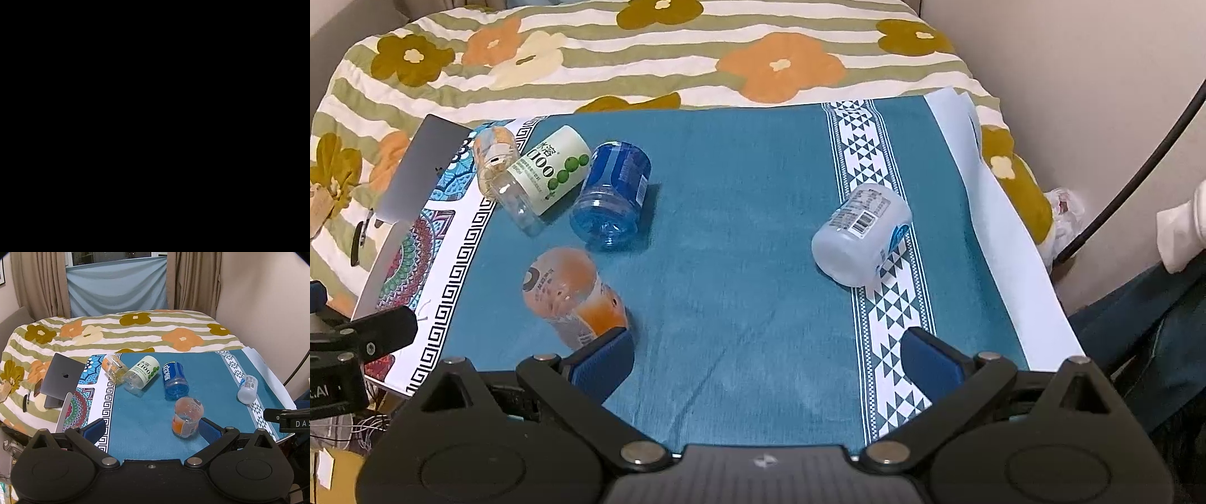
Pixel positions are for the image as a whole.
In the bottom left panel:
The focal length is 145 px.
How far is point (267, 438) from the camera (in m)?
0.069
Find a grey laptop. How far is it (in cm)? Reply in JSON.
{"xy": [60, 378], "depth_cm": 61.0}
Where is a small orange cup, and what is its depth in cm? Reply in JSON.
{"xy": [114, 368], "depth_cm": 39.0}
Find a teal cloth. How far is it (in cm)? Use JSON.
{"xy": [145, 419], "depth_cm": 35.1}
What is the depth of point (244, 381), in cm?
36.2
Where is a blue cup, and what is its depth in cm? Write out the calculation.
Pixel: (175, 381)
Endpoints: (162, 382), (185, 379)
Size in the image = √((185 − 162)² + (382 − 379)²) = 23 px
Real size ≈ 5.9 cm
Distance = focal length × real size / size in the image = 145 × 5.9 / 23 = 37.2 cm
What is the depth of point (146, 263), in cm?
110.7
